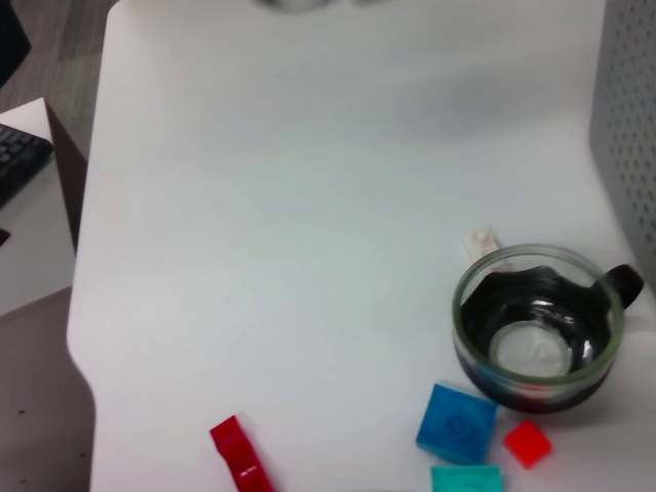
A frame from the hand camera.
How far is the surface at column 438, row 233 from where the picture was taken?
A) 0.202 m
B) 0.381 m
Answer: B) 0.381 m
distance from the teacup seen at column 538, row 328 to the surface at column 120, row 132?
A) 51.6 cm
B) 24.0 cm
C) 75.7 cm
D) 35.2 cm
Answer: D) 35.2 cm
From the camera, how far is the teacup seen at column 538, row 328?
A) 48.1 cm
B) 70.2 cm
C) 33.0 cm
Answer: C) 33.0 cm
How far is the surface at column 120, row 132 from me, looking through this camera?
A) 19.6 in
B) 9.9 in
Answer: A) 19.6 in
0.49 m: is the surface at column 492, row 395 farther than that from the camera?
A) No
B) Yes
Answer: A) No
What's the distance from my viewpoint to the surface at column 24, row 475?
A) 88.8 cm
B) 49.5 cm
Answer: A) 88.8 cm
